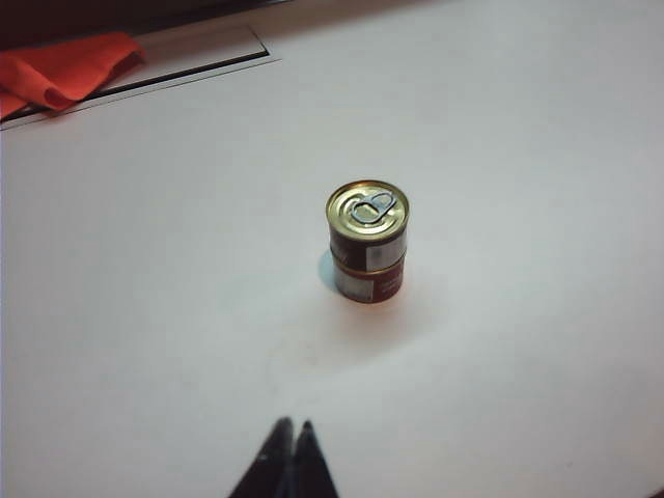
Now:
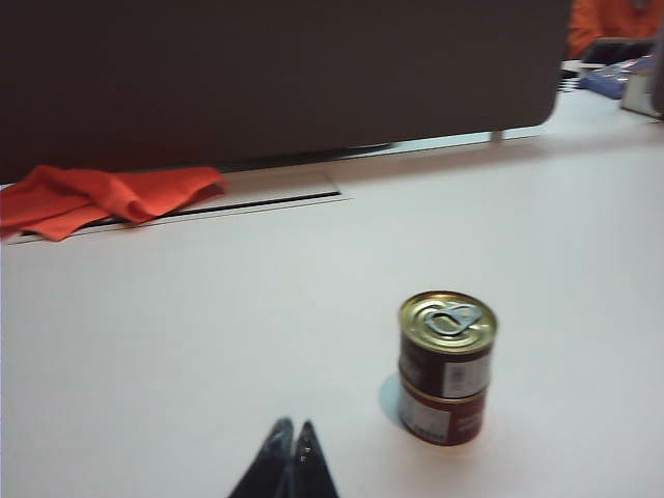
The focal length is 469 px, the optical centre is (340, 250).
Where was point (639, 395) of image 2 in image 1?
[531, 243]
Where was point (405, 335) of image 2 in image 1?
[332, 227]
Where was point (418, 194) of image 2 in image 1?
[350, 47]
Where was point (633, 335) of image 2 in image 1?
[535, 188]
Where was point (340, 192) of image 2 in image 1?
[268, 52]
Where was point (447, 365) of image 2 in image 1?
[369, 249]
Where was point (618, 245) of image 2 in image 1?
[537, 93]
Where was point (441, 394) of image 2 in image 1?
[365, 269]
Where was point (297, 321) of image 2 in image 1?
[240, 206]
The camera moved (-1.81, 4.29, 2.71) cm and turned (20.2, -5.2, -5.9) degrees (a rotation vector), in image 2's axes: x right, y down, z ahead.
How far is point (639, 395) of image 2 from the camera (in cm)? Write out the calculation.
Same point in image 1: (531, 243)
Lens distortion: small
Without the rotation = (531, 243) rotated by (-20.2, 5.2, 5.9) degrees = (589, 443)
Shift in x = 589 - 639 = -50 px
Pixels from centre = 589 - 340 = 249 px
Depth = (focal length * move right - pixels from centre * move ahead) / shift = (469 * (-1.81) - 249 * 2.71) / (-50) = (-848.89 - 674.79) / (-50) = -1523.68 / (-50) = 30.5 cm
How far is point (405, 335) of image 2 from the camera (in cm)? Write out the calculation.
Same point in image 1: (332, 227)
Lens distortion: small
Without the rotation = (332, 227) rotated by (-20.2, 5.2, 5.9) degrees = (369, 398)
Shift in y = 398 - 335 = 63 px
Pixels from centre = 398 - 250 = 148 px
Depth = (focal length * move down - pixels from centre * move ahead) / shift = (469 * 4.29 - 148 * 2.71) / 63 = (2012.01 - 401.08) / 63 = 1610.93 / 63 = 25.6 cm
